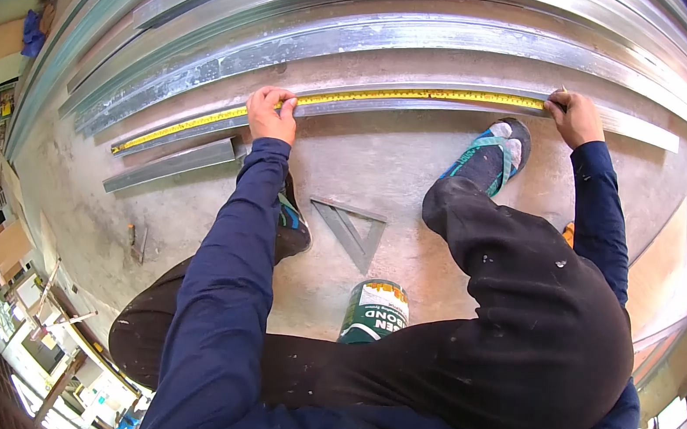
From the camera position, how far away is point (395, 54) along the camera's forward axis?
43.7 cm

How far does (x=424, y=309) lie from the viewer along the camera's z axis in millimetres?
703

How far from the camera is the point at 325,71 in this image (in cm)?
47.1

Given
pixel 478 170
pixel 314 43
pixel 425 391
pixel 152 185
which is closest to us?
pixel 425 391

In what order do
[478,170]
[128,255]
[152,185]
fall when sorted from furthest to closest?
[128,255] > [152,185] > [478,170]

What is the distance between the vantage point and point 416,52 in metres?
0.425

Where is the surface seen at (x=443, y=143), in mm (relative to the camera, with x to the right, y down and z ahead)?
(198, -140, 495)

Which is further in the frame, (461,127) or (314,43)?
(461,127)

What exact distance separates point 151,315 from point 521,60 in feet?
2.649

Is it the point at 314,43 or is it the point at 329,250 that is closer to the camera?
the point at 314,43

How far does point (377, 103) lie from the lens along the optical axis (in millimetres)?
442

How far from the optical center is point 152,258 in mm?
847

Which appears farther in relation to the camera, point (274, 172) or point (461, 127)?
point (461, 127)

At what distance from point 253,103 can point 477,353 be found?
478 millimetres

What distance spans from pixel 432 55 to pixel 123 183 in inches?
35.33

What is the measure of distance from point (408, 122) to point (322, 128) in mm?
169

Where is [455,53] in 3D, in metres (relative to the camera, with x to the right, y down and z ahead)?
(0.213, -0.301, 0.409)

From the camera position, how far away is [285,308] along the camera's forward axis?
78.7 cm

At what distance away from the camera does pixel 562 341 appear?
0.428 feet

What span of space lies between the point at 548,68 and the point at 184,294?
715mm

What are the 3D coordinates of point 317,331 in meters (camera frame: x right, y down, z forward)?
(-0.084, 0.384, 0.826)

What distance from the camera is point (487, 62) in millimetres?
399

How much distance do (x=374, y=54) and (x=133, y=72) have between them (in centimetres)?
58.4
